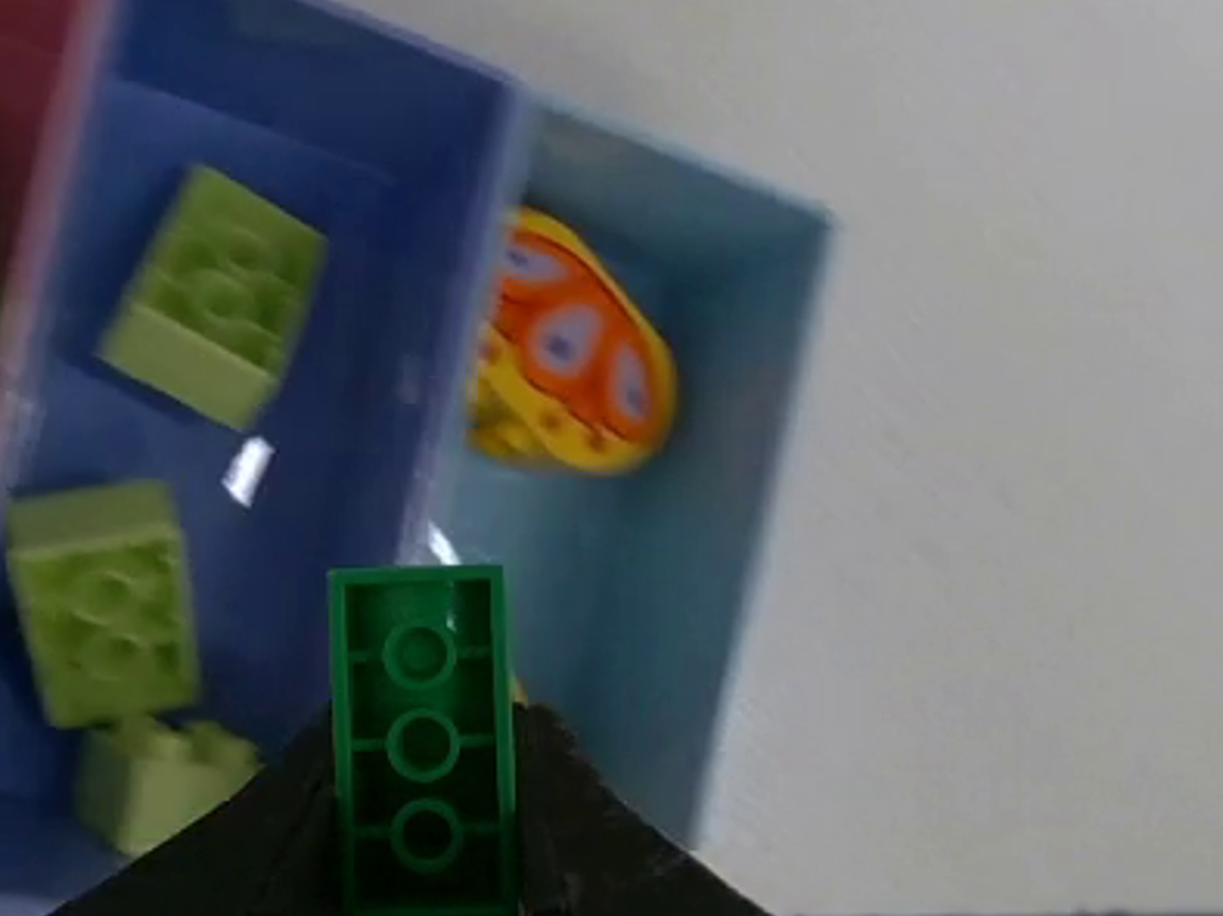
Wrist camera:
1. how long the light green brick seen at (x=94, y=554) is? Round it.
5 cm or so.
2. Could you tell me the width of the light green brick seen at (x=94, y=554)? Round it.
Around 3 cm across.
3. From this vantage point, how far off is the light green brick seen at (x=94, y=554)? Round it.
Around 24 cm.
4. From where this photo was taken, how far away is the pale yellow-and-orange lego? Round it.
Looks like 27 cm.
